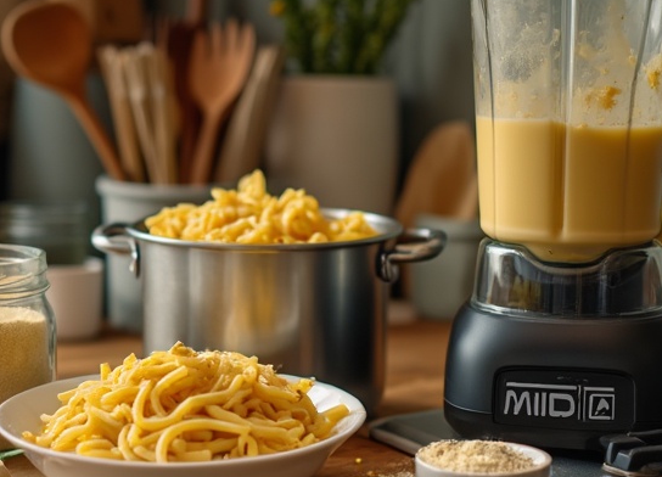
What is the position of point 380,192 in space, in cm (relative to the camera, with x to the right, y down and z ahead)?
(7, -6, 160)

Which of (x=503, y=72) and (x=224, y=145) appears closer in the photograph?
(x=503, y=72)

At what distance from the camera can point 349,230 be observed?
112 centimetres

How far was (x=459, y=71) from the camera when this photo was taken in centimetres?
156

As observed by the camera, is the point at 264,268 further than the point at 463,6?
No

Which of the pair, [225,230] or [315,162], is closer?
[225,230]

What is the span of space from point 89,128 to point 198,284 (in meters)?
0.55

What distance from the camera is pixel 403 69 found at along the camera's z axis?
166 cm

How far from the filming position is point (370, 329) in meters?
1.08

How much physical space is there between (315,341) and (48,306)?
9.1 inches

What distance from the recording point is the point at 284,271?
1.03 m

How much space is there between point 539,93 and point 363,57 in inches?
27.3

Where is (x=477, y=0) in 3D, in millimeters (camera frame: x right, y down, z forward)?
(118, -191, 964)

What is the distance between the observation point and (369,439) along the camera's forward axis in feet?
3.36

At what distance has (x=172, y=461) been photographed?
78cm

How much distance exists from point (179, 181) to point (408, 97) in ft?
1.14

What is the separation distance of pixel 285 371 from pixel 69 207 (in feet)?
2.03

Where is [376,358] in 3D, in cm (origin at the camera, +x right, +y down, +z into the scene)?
(4, 11, 109)

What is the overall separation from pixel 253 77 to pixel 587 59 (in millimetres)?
677

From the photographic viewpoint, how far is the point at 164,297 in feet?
3.51

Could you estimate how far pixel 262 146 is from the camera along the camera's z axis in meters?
1.63
